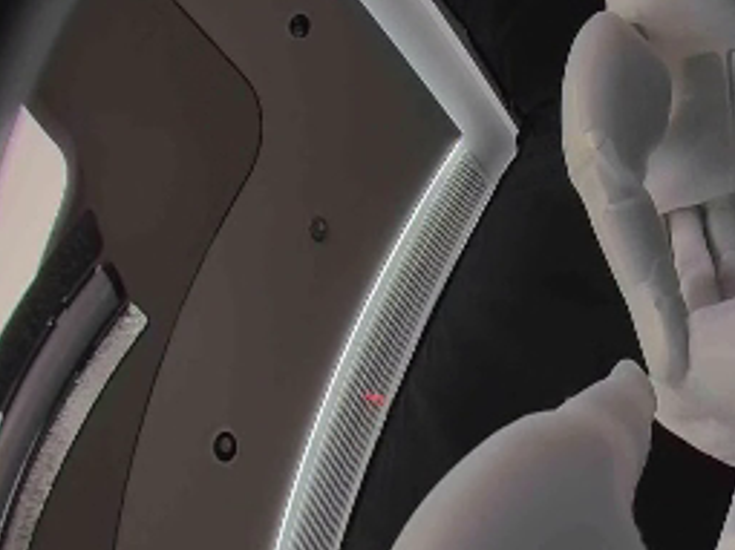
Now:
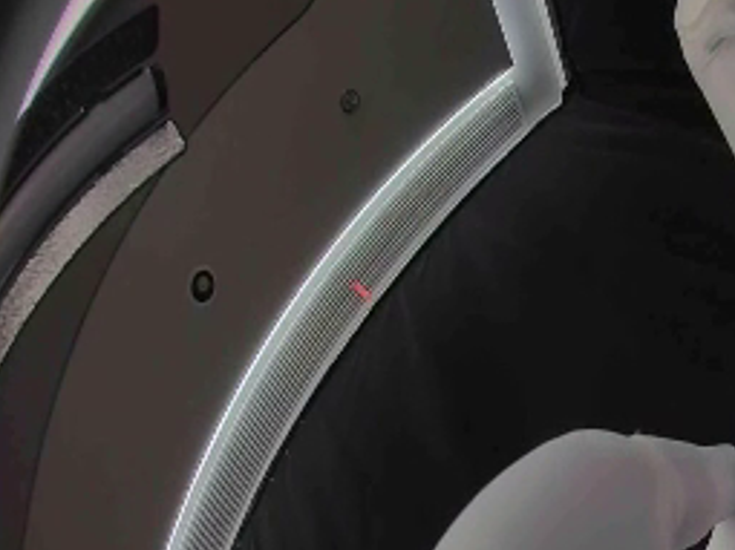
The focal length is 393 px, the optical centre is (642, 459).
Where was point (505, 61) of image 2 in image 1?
[454, 133]
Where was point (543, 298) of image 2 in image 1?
[541, 335]
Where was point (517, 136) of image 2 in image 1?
[486, 198]
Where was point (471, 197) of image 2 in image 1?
[456, 271]
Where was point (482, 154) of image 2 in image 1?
[457, 227]
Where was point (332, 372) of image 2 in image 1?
[366, 482]
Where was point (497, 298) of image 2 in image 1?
[499, 353]
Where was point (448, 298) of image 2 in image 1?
[454, 372]
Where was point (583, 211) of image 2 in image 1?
[561, 239]
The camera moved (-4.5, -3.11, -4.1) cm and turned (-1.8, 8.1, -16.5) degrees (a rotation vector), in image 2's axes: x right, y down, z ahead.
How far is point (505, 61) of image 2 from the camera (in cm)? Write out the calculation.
In image 1: (454, 133)
Lens distortion: too large to triangulate
Depth ≈ 106.0 cm
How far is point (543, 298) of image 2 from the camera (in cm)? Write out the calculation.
In image 1: (541, 335)
Lens distortion: too large to triangulate
Depth ≈ 91.6 cm
